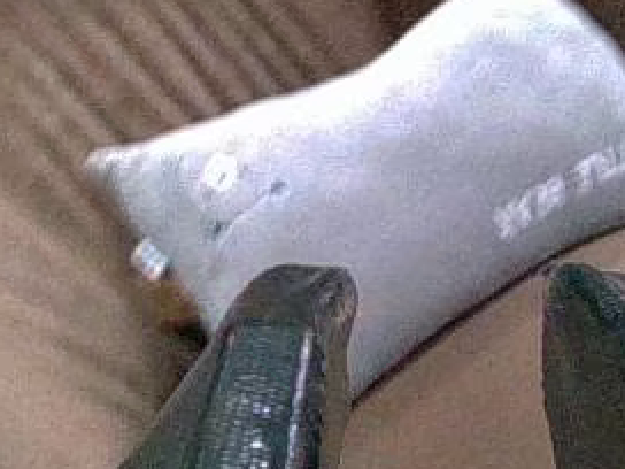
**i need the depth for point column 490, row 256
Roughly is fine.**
668 mm

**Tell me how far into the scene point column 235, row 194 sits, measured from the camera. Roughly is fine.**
661 mm

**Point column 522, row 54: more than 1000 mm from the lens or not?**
nope

